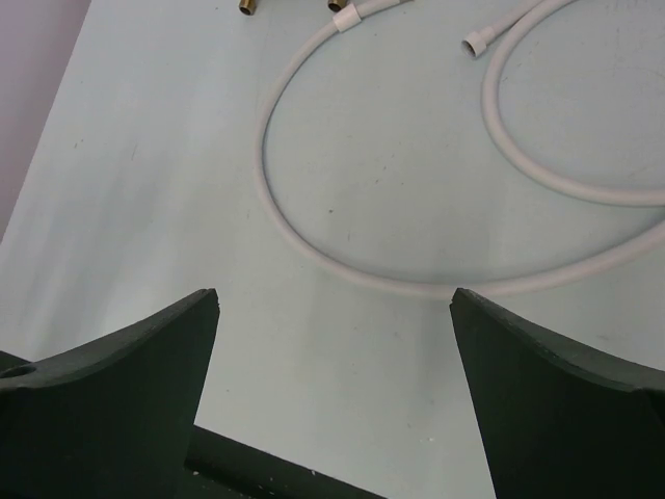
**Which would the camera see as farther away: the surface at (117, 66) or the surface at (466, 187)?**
The surface at (117, 66).

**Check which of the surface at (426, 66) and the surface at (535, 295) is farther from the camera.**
The surface at (426, 66).

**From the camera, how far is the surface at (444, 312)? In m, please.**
Roughly 0.358 metres.

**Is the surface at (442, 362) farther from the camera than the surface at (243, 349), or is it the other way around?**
The surface at (243, 349).

